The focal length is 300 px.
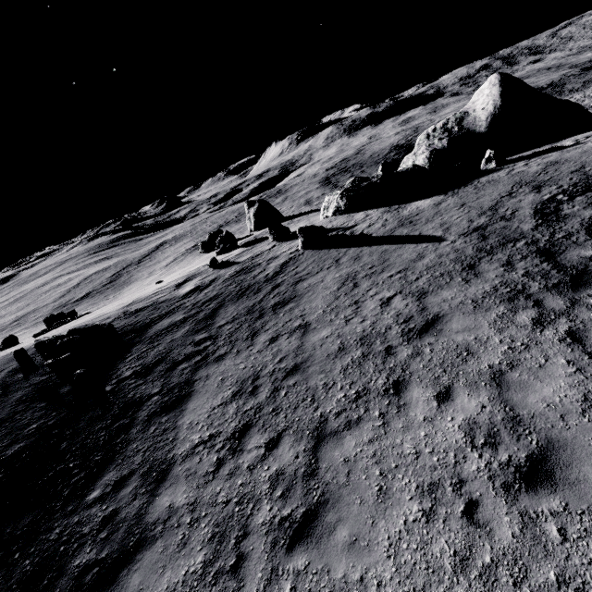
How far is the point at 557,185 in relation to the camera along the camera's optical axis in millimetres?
13422

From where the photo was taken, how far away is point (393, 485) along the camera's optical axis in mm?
5516

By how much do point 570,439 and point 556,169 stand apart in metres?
15.8

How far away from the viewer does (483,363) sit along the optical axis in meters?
6.99

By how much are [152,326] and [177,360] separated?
4545mm

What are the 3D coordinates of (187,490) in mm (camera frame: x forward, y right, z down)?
(6879, -2526, 4525)

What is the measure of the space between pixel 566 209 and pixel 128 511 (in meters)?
17.2

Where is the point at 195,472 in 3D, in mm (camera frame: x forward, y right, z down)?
(7215, -2446, 4295)

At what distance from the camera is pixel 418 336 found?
27.7 feet

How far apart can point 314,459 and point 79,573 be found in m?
5.29

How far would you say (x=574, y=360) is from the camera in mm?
6297

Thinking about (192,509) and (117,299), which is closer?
(192,509)

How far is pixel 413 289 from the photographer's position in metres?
10.4

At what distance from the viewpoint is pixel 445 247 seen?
12102 mm

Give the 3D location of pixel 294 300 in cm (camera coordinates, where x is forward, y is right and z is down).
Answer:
(1265, -6, 18)

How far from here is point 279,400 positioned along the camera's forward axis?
822 cm

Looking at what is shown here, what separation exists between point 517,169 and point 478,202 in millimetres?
5267

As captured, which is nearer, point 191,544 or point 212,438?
point 191,544

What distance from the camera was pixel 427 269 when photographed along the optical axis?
11156mm

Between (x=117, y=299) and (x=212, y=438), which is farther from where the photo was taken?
(x=117, y=299)

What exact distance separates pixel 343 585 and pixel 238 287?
13.0 m

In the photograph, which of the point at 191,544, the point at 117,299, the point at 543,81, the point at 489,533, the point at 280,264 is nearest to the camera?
the point at 489,533

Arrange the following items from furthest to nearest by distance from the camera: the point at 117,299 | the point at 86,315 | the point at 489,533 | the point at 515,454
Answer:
1. the point at 117,299
2. the point at 86,315
3. the point at 515,454
4. the point at 489,533
